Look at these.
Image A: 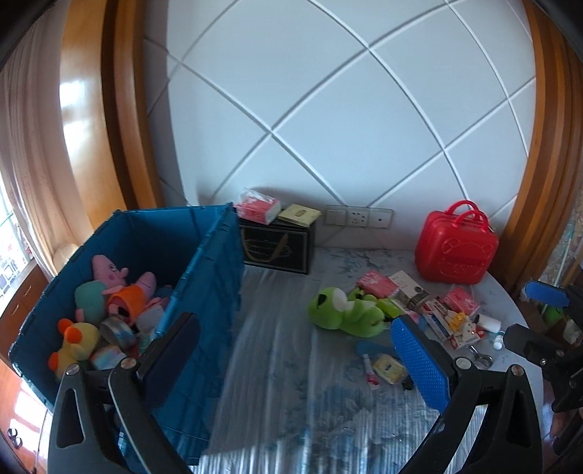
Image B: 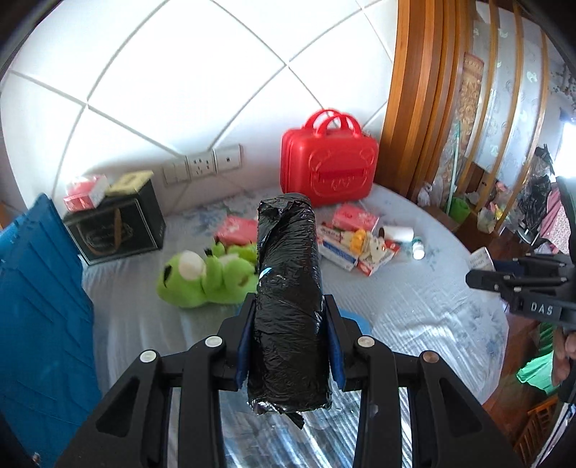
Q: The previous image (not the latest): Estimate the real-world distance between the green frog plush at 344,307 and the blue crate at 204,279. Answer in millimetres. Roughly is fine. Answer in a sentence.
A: I'd say 337mm.
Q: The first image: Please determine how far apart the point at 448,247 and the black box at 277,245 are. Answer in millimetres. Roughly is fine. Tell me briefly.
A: About 564mm.
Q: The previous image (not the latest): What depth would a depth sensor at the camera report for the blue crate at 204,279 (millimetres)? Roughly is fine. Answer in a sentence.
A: I'd say 364mm.
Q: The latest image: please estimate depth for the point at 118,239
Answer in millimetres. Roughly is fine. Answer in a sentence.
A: I'd estimate 457mm.
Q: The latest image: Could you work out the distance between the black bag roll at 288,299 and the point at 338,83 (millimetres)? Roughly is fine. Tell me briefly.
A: Estimated: 819mm.
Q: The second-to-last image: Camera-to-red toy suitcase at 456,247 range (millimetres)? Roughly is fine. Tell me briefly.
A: Maybe 605mm.
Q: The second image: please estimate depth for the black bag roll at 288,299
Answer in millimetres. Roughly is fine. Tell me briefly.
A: Roughly 101mm from the viewpoint.
